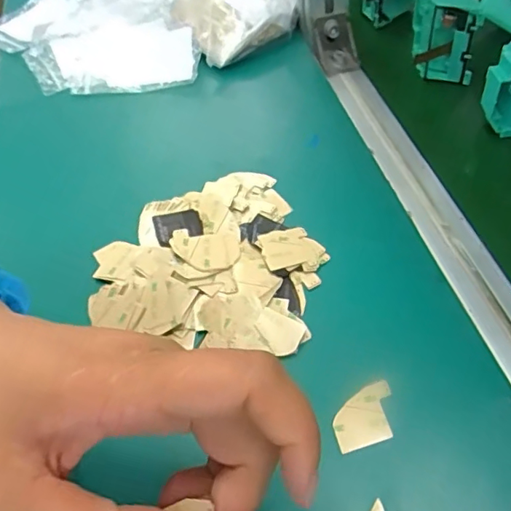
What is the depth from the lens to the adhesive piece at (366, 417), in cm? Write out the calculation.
Edge pixels: (384, 380), (341, 453)
True span across the line of sight ~ 4.7 cm
Apparent span = sqrt((384 - 341)**2 + (453 - 380)**2) = 85 px
Focal length ~ 520 px
Distance from the camera = focal length * true span / apparent span = 520 * 4.7 / 85 = 28.8 cm
